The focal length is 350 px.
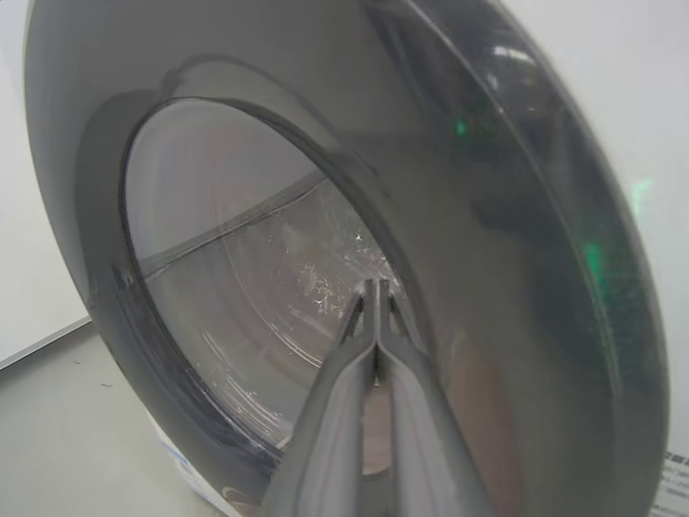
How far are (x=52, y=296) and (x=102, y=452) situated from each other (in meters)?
0.463

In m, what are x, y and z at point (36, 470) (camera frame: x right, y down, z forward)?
(-0.558, 0.384, 0.637)

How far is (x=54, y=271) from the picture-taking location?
906 millimetres

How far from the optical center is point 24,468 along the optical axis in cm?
64.0

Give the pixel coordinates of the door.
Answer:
[513, 252]

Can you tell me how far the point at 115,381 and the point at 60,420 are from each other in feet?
0.407

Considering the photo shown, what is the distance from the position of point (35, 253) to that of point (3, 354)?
0.823 feet

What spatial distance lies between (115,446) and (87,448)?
0.174 ft

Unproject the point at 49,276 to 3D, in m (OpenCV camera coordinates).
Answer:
(-0.737, 0.044, 0.898)

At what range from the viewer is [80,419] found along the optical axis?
29.26 inches

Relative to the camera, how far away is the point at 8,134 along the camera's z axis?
2.490 ft

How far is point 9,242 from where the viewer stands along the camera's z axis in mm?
808

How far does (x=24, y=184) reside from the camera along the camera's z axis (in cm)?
80.6

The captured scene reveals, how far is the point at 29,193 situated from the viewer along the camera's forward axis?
81.7cm

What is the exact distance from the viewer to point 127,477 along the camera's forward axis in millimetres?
624
